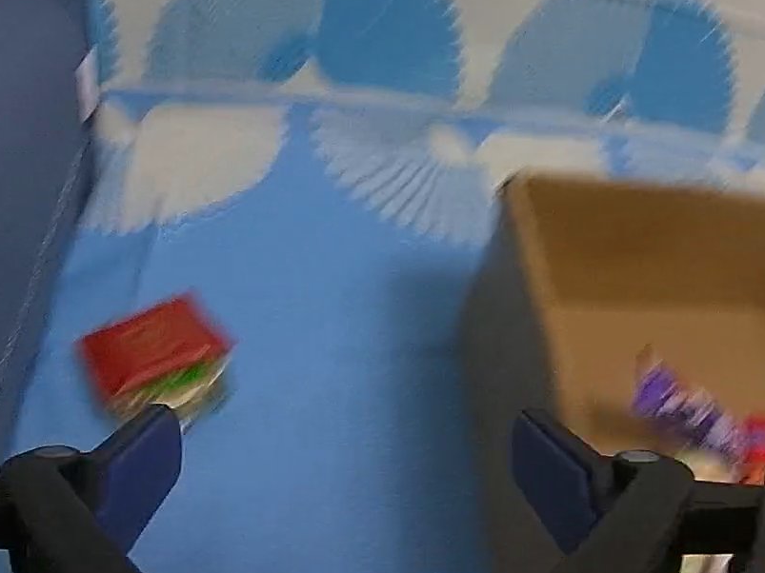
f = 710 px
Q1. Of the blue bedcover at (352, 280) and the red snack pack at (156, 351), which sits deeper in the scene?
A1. The blue bedcover

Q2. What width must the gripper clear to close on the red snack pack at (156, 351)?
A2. 86 mm

